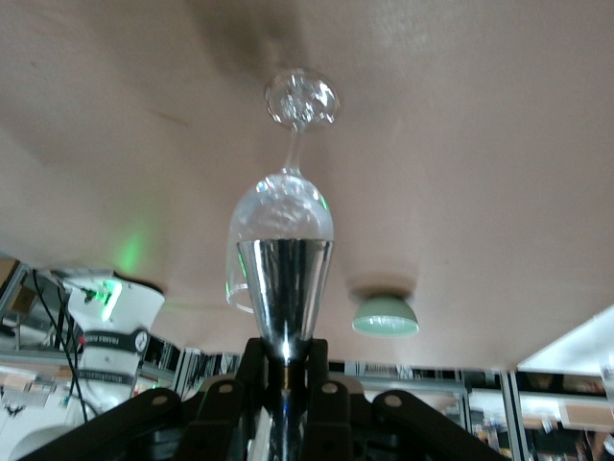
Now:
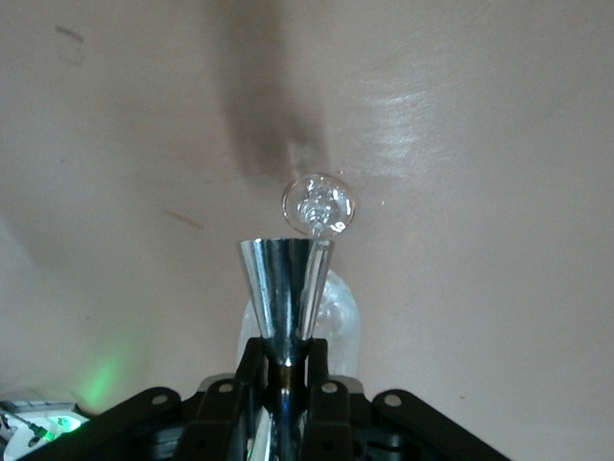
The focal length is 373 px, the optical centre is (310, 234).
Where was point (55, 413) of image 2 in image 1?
[99, 278]
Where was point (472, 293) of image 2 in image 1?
[457, 177]
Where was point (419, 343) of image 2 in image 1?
[407, 219]
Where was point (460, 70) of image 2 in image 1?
out of view
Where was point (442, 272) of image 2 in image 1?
[428, 159]
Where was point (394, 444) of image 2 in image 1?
on the gripper
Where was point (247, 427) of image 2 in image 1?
on the gripper
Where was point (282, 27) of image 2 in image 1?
out of view
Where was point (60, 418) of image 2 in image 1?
[104, 281]
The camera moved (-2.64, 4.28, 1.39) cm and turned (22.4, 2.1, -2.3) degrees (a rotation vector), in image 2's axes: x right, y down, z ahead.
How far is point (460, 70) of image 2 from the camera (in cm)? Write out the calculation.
Same point in image 1: out of view, so can't triangulate
Depth ≈ 26.8 cm
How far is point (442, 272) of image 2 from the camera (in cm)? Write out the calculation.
Same point in image 1: (428, 159)
Lens distortion: small
With the camera's turn undone = (428, 159) rotated by (-22.4, -2.1, 2.3) degrees = (413, 311)
Shift in y = 311 - 272 = 39 px
Pixels from centre = 311 - 234 = 77 px
Depth = (focal length * move down - pixels from centre * move ahead) / shift = (373 * 4.28 - 77 * 1.39) / 39 = (1596.44 - 107.03) / 39 = 1489.41 / 39 = 38.2 cm
